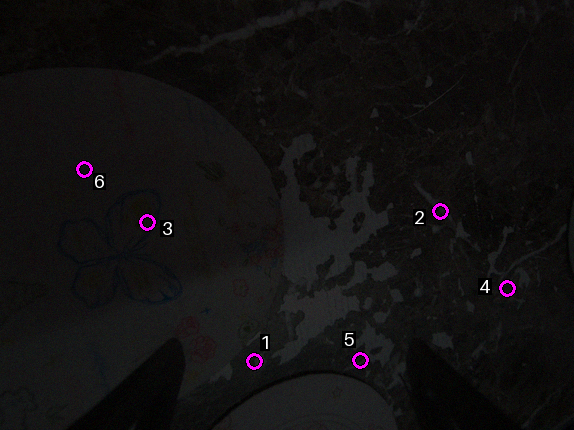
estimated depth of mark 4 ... 21.9 cm
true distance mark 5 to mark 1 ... 8.1 cm
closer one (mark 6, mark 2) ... mark 6
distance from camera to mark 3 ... 13.1 cm
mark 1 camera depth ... 15.8 cm
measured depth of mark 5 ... 18.1 cm
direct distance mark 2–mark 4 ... 11.3 cm
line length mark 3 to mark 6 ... 3.6 cm
